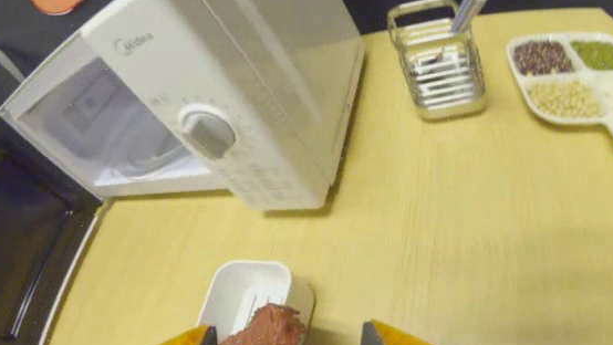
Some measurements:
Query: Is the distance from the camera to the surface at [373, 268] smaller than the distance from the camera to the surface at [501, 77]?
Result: Yes
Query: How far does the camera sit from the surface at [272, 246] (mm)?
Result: 315 millimeters
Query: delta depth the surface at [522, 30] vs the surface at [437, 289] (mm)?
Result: 173 millimeters
